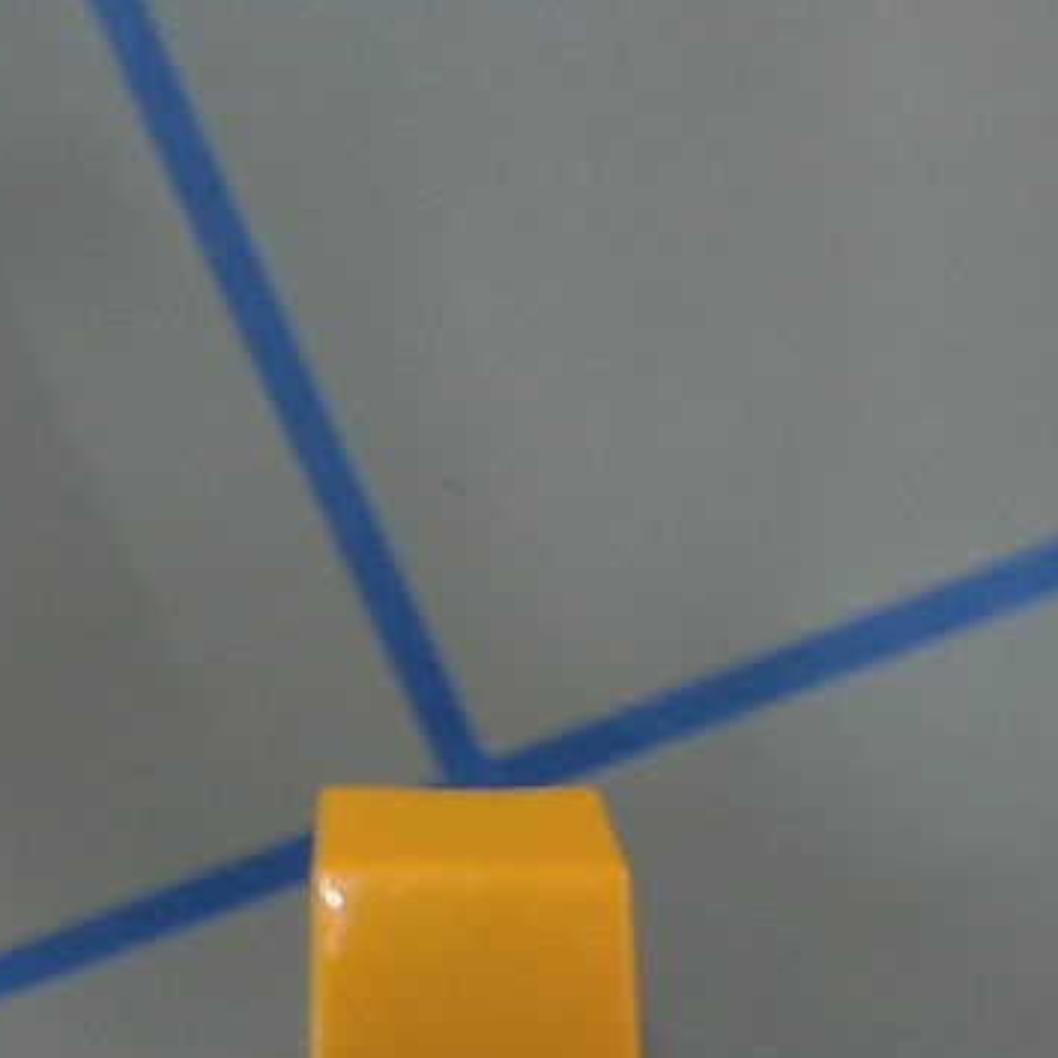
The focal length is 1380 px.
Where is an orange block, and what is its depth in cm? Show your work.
Pixel: (476, 1020)
Edge pixels: (315, 1001), (632, 1001)
Apparent span = 632 − 315 = 317 px
Actual span ≈ 2.8 cm
Depth = focal length × actual span / apparent span = 1380 × 2.8 / 317 = 12.2 cm
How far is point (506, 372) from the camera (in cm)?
26.0
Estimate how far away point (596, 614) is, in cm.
26.4
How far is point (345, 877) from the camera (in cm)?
12.5
